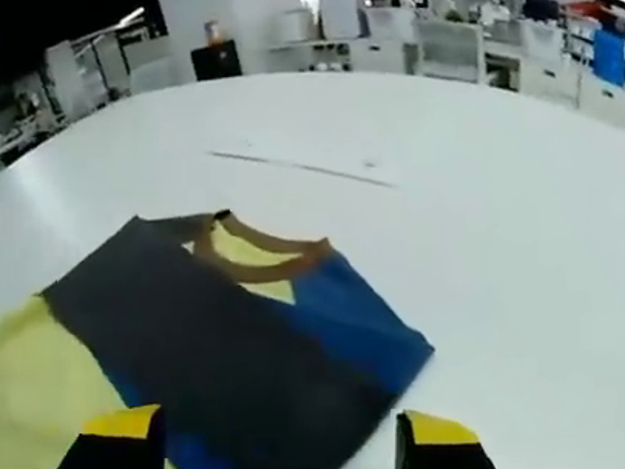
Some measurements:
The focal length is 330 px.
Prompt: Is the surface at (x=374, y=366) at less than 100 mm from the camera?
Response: no

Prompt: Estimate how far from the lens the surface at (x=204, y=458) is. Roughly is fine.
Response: approximately 136 mm

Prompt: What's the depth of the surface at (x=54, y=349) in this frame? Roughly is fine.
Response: approximately 207 mm

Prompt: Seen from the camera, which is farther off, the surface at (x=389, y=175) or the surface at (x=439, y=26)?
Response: the surface at (x=439, y=26)

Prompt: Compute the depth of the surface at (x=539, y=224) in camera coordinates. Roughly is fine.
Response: approximately 265 mm

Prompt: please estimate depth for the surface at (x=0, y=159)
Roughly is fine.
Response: approximately 2979 mm

